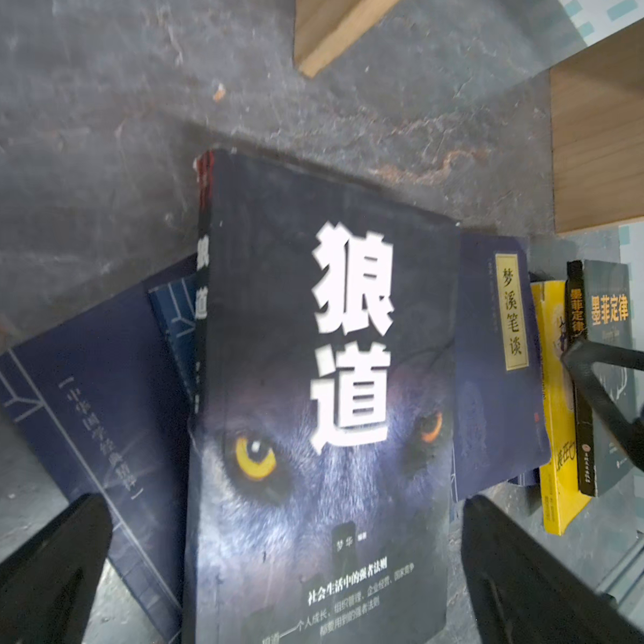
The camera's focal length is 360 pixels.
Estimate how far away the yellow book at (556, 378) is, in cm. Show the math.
Actual span ≈ 20.9 cm
Endpoints: (548, 281), (568, 525)
Span in pixels = √((568 − 548)² + (525 − 281)²) = 245 px
Depth = focal length × actual span ÷ span in pixels = 360 × 20.9 ÷ 245 = 30.7 cm
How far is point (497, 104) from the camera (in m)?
0.354
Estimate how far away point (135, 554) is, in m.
0.134
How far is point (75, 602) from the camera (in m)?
0.085
